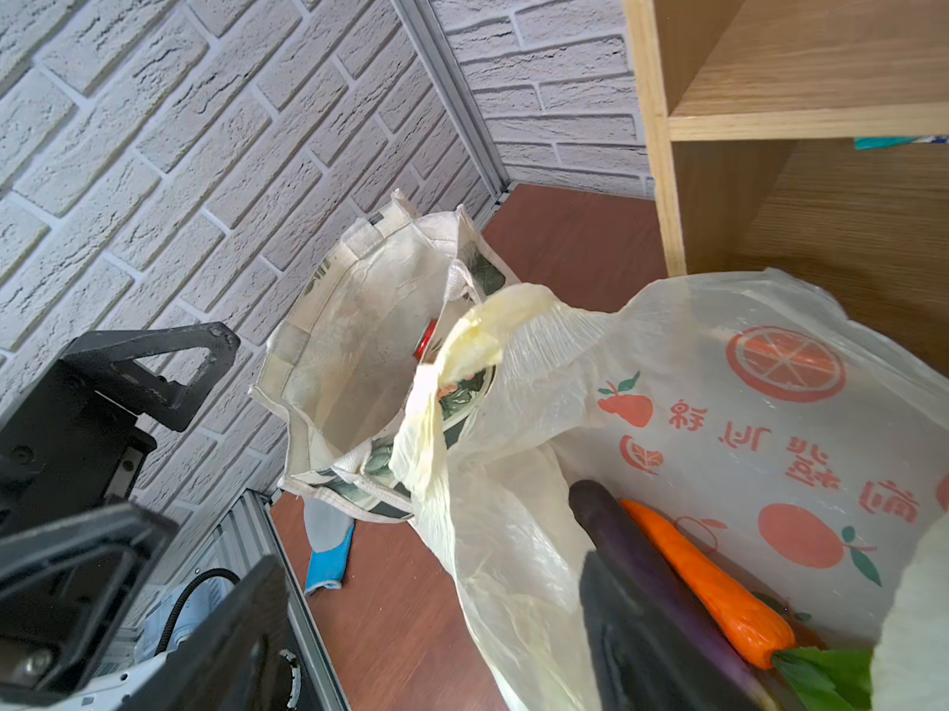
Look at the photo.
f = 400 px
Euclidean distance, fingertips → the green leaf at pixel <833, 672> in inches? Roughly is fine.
13 inches.

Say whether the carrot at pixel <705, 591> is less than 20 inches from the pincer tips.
Yep.

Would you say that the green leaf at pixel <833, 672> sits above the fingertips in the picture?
Nope.

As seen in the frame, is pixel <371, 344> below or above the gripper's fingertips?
Above.

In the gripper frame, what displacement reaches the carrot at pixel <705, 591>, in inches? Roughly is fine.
8 inches right, 8 inches down and 5 inches forward.

